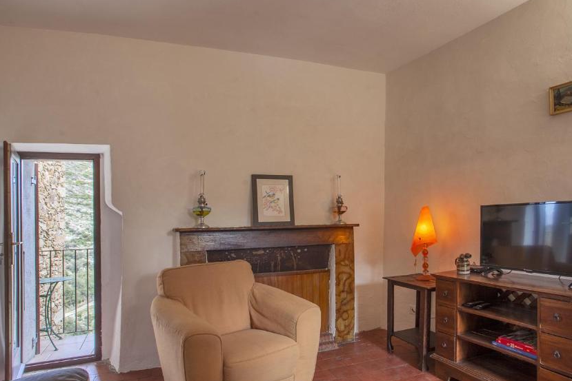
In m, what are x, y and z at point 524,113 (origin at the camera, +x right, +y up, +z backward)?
(1.65, 0.53, -2.54)

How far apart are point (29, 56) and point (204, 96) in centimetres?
126

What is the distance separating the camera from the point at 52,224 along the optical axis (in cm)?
383

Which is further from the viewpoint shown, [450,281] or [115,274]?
[115,274]

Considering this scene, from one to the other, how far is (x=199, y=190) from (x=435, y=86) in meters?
2.25

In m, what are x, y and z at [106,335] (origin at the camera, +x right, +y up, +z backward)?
(-1.49, -1.22, -3.08)

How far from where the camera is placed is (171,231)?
3033mm

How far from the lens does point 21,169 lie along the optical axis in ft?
9.96

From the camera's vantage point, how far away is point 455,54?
309cm

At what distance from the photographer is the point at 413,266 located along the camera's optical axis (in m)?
3.40

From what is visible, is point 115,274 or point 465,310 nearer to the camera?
point 465,310

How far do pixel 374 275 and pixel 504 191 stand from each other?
1542 mm

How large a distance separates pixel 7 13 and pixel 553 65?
11.9 ft

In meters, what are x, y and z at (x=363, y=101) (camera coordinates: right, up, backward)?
(0.79, 0.90, -3.78)

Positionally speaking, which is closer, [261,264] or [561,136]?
[561,136]

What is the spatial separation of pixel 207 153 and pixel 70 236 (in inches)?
74.5

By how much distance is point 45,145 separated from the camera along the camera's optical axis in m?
2.83

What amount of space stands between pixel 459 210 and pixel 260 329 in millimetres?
1850

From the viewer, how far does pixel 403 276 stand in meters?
3.16

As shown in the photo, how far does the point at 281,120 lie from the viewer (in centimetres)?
343

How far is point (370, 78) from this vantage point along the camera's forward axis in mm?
3821

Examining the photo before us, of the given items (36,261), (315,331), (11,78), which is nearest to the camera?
(315,331)

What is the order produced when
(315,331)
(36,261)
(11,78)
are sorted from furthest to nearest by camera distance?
1. (36,261)
2. (11,78)
3. (315,331)
